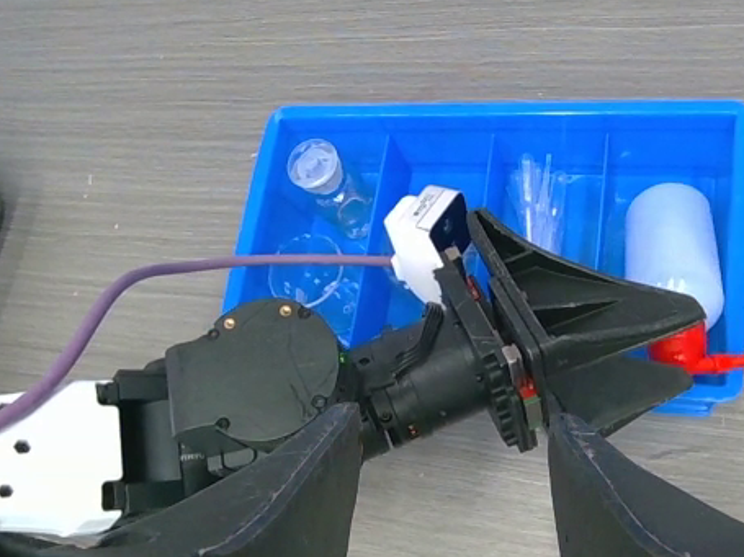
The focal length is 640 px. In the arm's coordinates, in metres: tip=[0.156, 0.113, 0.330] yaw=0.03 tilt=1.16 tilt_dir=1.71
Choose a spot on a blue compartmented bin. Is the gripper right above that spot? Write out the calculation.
Blue compartmented bin: pixel (615, 149)
Going straight down, the gripper lands at: (565, 501)
Error right in the picture ~ 0.048 m
Error up in the picture ~ 0.245 m
Picture right, in the arm's axes = (cos(yaw), sin(yaw)) = (cos(0.03), sin(0.03)) = (1.000, 0.030)
Picture up, in the arm's axes = (-sin(yaw), cos(yaw)) = (-0.030, 1.000)
Move = error right * picture right + error up * picture up = 0.048 * (1.000, 0.030) + 0.245 * (-0.030, 1.000) = (0.041, 0.246) m
New position = tip + move = (0.156, 0.113) + (0.041, 0.246) = (0.197, 0.359) m
Distance to move = sqrt(0.041**2 + 0.246**2) = 0.249 m
Lined up (within 0.02 m)? 0.249 >= 0.02, so no
